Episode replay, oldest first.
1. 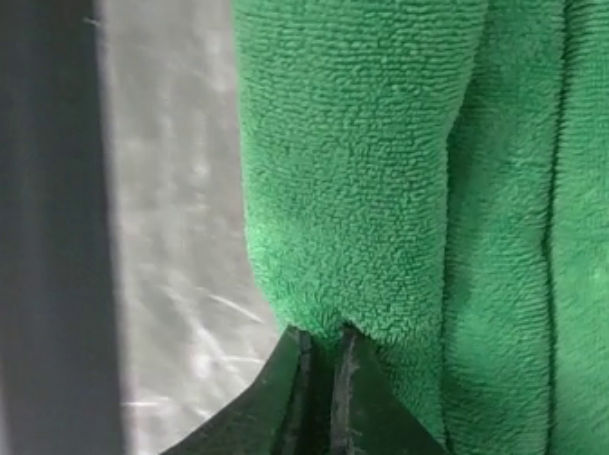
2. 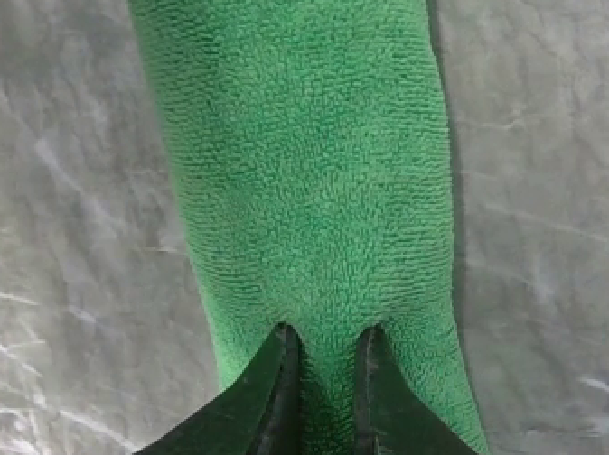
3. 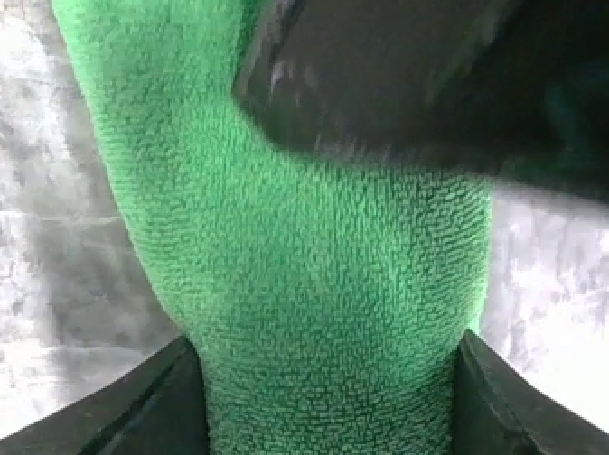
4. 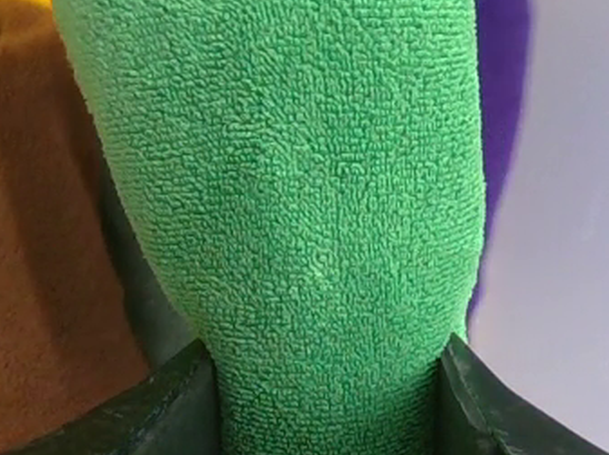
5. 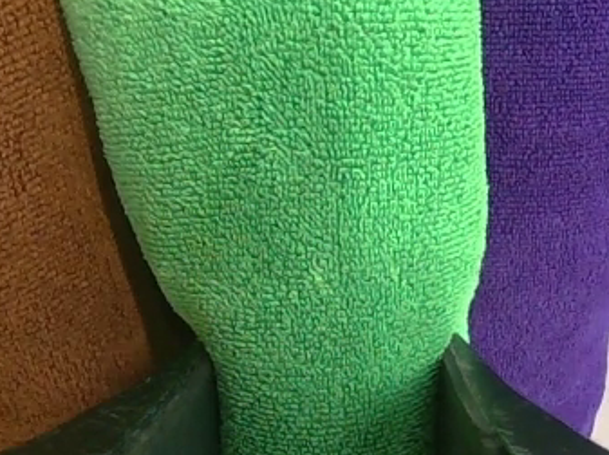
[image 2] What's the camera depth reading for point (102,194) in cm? Its depth is about 22.0 cm.
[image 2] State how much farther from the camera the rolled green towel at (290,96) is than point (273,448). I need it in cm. My estimate is 3.9 cm.
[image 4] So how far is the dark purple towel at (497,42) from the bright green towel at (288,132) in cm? roughly 11.0 cm
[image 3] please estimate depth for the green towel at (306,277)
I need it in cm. Maybe 11.3 cm.
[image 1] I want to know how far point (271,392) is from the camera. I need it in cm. The depth is 10.5 cm.
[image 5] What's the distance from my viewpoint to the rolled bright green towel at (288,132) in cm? Approximately 10.0 cm.
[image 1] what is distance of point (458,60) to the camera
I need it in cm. That's 11.9 cm.
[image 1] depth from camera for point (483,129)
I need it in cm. The depth is 12.9 cm.
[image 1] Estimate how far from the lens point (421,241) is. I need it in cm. It's 12.7 cm away.
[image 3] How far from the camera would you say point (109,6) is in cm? Estimated at 10.8 cm.
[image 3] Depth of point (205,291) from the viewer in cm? Estimated at 11.7 cm.
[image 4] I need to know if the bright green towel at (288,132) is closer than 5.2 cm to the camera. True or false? False
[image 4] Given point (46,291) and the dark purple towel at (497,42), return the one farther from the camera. The dark purple towel at (497,42) is more distant.
